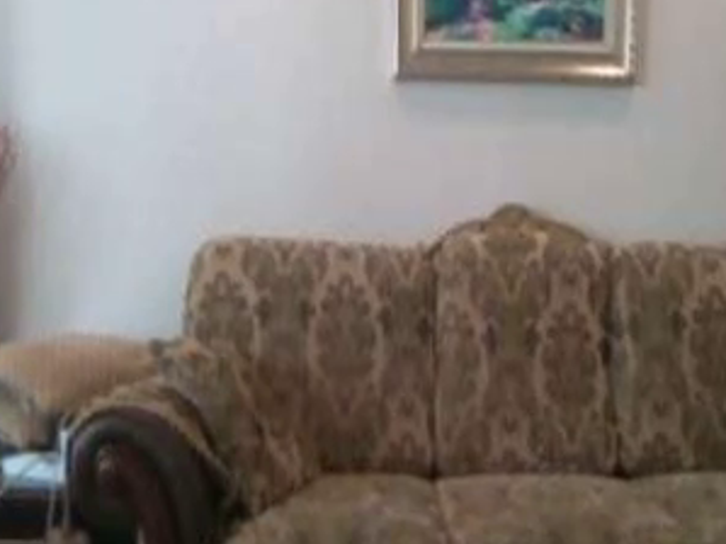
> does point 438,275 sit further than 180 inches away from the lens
No
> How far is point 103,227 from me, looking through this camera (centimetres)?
I'd say 271.2 centimetres.
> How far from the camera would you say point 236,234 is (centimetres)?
Roughly 247.5 centimetres from the viewpoint.
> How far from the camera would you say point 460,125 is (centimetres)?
Close to 270.9 centimetres.
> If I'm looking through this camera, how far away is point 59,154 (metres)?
Its depth is about 2.716 metres.
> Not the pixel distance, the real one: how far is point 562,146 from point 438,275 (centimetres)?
Roughly 61.1 centimetres.
